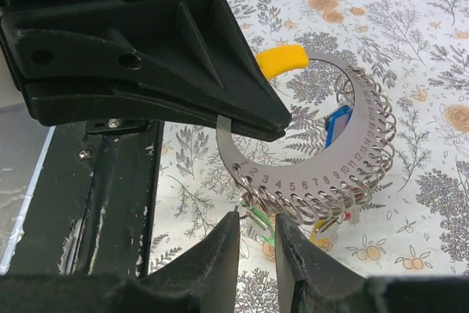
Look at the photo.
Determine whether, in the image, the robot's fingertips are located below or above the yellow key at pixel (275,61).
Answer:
below
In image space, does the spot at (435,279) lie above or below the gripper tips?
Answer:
below
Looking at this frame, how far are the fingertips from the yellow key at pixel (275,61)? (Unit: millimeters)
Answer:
102 mm
